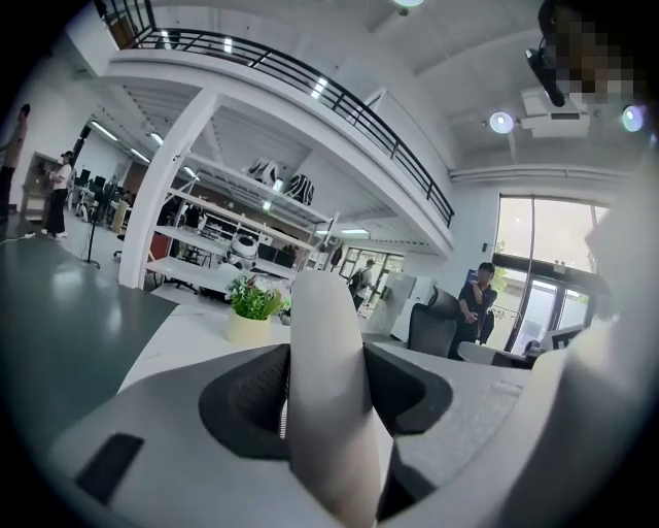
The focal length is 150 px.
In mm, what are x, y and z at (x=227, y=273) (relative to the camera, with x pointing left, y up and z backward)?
(1468, -116, -2040)

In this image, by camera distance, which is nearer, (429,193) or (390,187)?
(390,187)

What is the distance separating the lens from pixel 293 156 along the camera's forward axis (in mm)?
2328

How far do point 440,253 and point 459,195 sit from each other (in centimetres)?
185.7

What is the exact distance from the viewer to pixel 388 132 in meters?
2.080

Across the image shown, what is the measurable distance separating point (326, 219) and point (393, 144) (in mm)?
1954

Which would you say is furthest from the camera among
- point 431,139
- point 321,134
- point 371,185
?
point 431,139

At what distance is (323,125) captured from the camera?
1.480 meters

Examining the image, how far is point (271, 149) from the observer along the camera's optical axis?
2267 millimetres

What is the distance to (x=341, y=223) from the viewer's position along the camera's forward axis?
4388mm

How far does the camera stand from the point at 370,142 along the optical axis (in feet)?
5.592

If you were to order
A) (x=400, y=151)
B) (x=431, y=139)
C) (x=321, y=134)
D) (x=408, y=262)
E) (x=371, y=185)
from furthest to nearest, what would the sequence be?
(x=408, y=262)
(x=431, y=139)
(x=400, y=151)
(x=371, y=185)
(x=321, y=134)

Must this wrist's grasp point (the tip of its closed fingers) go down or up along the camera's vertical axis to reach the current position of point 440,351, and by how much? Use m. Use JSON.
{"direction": "down", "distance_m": 0.503}

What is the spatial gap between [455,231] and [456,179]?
1527 millimetres

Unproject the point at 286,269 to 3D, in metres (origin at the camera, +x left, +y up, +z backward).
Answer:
(0.608, -0.057, -2.261)

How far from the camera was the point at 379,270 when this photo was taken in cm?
501.5

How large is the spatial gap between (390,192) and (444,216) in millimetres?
2266

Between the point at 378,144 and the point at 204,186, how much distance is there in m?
5.855

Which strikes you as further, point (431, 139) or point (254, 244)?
point (431, 139)

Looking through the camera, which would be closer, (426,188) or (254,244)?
(254,244)

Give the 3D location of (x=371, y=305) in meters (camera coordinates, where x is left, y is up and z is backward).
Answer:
(-1.358, -1.253, -4.698)

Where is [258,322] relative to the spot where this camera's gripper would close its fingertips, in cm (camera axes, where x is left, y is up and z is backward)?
(18.5, -9.2, -25.9)

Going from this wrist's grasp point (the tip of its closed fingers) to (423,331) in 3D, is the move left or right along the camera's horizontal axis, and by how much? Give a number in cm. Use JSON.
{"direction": "right", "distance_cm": 54.9}

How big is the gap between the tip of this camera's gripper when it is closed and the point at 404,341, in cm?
393.2

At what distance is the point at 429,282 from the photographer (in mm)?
3225

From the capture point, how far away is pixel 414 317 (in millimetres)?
780

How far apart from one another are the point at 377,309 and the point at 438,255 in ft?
7.001
